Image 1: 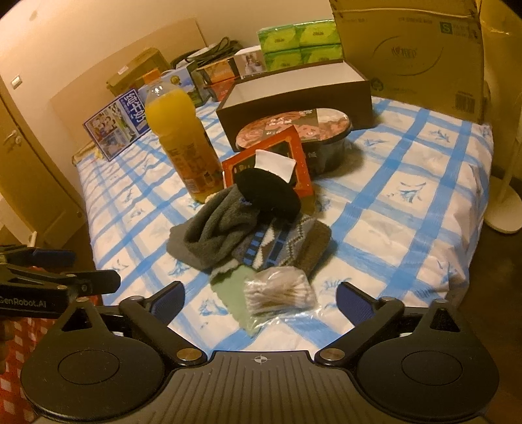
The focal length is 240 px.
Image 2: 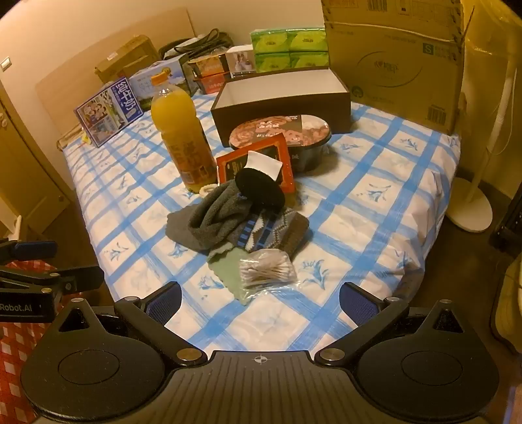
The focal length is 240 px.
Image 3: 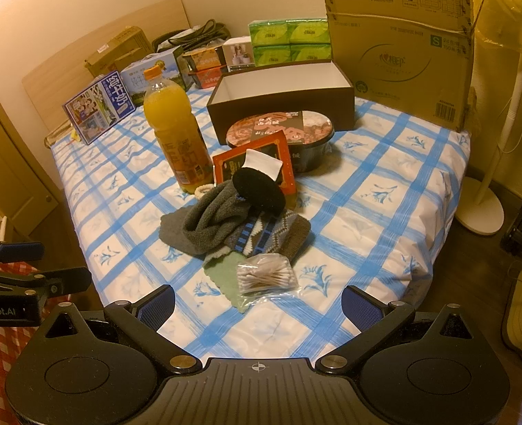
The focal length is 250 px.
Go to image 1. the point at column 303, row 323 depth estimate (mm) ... 266
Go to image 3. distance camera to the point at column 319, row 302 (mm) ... 333
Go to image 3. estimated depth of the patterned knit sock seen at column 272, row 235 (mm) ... 379
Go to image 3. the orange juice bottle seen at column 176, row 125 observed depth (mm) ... 434
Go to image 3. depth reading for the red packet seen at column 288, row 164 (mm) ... 418
